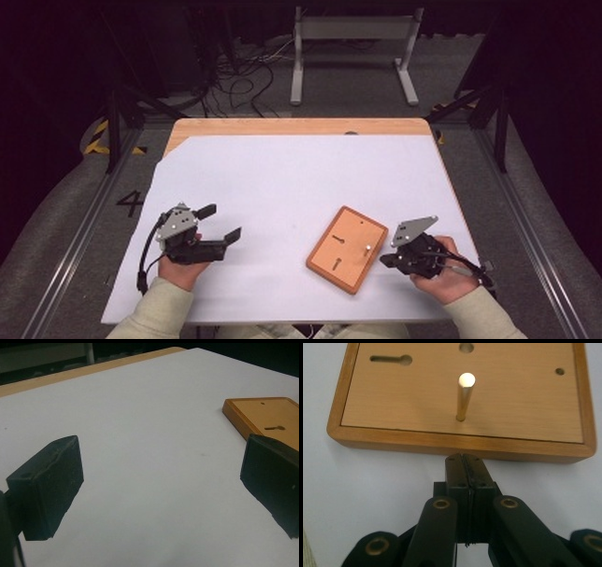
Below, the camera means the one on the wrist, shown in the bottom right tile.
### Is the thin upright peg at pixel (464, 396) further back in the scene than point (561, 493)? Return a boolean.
False

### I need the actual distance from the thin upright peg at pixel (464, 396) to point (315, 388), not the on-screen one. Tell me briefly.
130mm

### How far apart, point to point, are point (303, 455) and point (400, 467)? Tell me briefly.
I get 72mm.

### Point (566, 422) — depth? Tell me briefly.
Maybe 136mm.

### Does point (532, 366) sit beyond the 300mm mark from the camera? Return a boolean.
False

